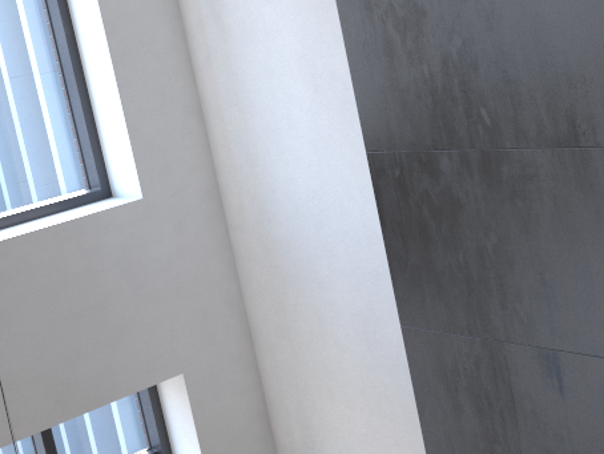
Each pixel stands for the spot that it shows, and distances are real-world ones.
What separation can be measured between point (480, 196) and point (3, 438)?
9.12ft

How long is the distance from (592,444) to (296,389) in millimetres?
2413

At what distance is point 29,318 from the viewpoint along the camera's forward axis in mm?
5810

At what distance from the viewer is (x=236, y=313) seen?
21.2 feet

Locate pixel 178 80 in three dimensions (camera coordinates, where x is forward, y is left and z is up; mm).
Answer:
(6213, 642, 769)

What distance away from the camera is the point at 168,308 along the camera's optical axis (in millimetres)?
6233

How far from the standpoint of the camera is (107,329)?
19.8ft

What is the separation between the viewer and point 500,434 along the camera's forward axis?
4.54 m

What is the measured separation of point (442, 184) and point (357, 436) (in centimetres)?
198

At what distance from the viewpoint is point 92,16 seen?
237 inches

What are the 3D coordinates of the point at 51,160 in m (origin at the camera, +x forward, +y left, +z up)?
(6.33, 1.32, 0.35)

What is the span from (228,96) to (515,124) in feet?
7.73

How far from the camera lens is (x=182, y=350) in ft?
20.6

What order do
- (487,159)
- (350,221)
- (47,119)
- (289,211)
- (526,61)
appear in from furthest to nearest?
(47,119), (289,211), (350,221), (487,159), (526,61)

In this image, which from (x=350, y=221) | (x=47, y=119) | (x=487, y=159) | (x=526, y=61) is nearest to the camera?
(x=526, y=61)

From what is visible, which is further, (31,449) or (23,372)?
(31,449)

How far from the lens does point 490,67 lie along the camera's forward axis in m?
4.02

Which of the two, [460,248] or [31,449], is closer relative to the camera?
[460,248]

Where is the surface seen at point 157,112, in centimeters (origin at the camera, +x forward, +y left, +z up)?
(615, 74, 59)

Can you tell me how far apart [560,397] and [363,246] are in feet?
4.94

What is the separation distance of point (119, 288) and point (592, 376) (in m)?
2.80

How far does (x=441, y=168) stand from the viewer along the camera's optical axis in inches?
173
